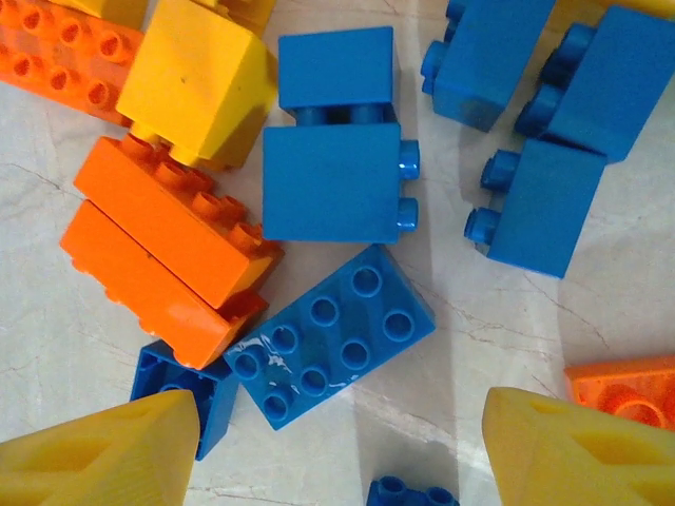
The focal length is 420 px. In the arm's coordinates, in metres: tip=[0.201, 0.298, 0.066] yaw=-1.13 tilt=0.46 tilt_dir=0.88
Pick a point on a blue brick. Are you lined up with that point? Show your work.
Blue brick: at (364, 313)
Spot straight below the gripper: (361, 365)
Offset right in the picture ~ 0.001 m
Offset up in the picture ~ 0.015 m
Picture right, in the arm's axes = (cos(yaw), sin(yaw)) = (cos(-1.13), sin(-1.13)) = (0.427, -0.904)
Picture up, in the arm's axes = (-sin(yaw), cos(yaw)) = (0.904, 0.427)
Move = offset right * picture right + offset up * picture up = 0.001 * (0.427, -0.904) + 0.015 * (0.904, 0.427) = (0.014, 0.006) m
Goal = tip + move = (0.201, 0.298) + (0.014, 0.006) = (0.215, 0.304) m
Length of the move = sqrt(0.014**2 + 0.006**2) = 0.015 m
Lined up (within 0.02 m)? 0.015 < 0.02, so yes
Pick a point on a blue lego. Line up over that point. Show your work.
Blue lego: at (471, 71)
Spot straight below the gripper: (361, 365)
Offset right in the picture ~ 0.031 m
Offset up in the picture ~ 0.079 m
Picture right, in the arm's axes = (cos(yaw), sin(yaw)) = (cos(-1.13), sin(-1.13)) = (0.427, -0.904)
Picture up, in the arm's axes = (-sin(yaw), cos(yaw)) = (0.904, 0.427)
Move = offset right * picture right + offset up * picture up = 0.031 * (0.427, -0.904) + 0.079 * (0.904, 0.427) = (0.085, 0.006) m
Goal = tip + move = (0.201, 0.298) + (0.085, 0.006) = (0.286, 0.304) m
Length of the move = sqrt(0.085**2 + 0.006**2) = 0.085 m
Lined up to begin with (within 0.02 m)? 0.085 >= 0.02, so no
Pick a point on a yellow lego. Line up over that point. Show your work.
Yellow lego: at (200, 89)
Spot straight below the gripper: (361, 365)
Offset right in the picture ~ -0.044 m
Offset up in the picture ~ 0.082 m
Picture right, in the arm's axes = (cos(yaw), sin(yaw)) = (cos(-1.13), sin(-1.13)) = (0.427, -0.904)
Picture up, in the arm's axes = (-sin(yaw), cos(yaw)) = (0.904, 0.427)
Move = offset right * picture right + offset up * picture up = -0.044 * (0.427, -0.904) + 0.082 * (0.904, 0.427) = (0.055, 0.075) m
Goal = tip + move = (0.201, 0.298) + (0.055, 0.075) = (0.256, 0.373) m
Length of the move = sqrt(0.055**2 + 0.075**2) = 0.093 m
Lined up to begin with (within 0.02 m)? 0.093 >= 0.02, so no
